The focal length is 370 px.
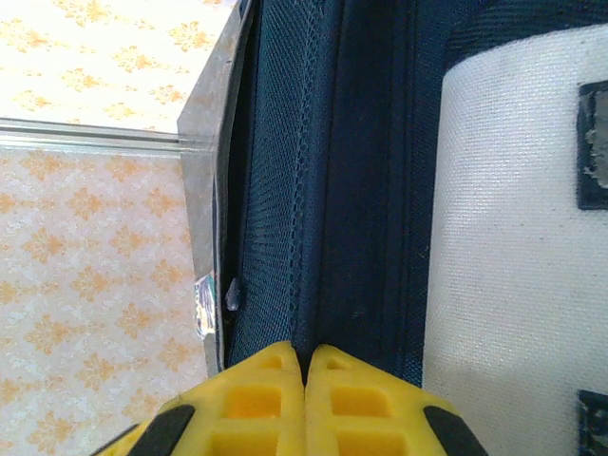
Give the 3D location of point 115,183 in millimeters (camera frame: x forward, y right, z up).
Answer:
(683, -356, 76)

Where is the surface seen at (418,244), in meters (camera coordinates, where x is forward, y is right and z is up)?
(0.117, 0.035, -0.006)

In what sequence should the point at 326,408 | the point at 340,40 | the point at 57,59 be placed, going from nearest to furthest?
the point at 326,408
the point at 340,40
the point at 57,59

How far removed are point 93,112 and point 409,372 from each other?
68.3 centimetres

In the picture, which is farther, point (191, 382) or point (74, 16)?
point (191, 382)

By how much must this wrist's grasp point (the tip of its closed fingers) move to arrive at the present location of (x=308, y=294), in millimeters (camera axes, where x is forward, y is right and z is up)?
(-2, 0, 18)

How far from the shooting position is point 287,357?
8.2 centimetres

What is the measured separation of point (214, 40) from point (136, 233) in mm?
371

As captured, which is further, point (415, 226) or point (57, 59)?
point (57, 59)

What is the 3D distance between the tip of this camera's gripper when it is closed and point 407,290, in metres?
0.041

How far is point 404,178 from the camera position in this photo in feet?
0.377

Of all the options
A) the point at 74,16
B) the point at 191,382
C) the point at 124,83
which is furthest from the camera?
the point at 191,382

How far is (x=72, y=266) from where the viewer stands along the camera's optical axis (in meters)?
0.614

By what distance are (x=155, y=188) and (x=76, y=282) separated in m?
0.217

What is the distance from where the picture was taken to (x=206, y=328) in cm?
56.3

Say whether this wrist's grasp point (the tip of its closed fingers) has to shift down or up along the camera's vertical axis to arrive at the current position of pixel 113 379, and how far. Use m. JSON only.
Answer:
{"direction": "down", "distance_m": 0.217}

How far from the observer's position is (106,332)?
2.014ft

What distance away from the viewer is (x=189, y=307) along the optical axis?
69.4 centimetres

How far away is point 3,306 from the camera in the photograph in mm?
552

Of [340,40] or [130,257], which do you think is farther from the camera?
[130,257]

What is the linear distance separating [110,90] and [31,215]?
24.2 cm

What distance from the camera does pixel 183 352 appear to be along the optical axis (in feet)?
2.186

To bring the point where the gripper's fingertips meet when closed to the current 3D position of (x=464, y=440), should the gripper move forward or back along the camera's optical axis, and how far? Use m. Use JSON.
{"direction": "back", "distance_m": 0.039}

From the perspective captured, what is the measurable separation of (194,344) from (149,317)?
0.308ft

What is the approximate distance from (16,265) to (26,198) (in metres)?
0.112

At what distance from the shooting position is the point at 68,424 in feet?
1.822

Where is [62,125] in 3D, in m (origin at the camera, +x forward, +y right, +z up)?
(0.633, -0.423, 0.171)
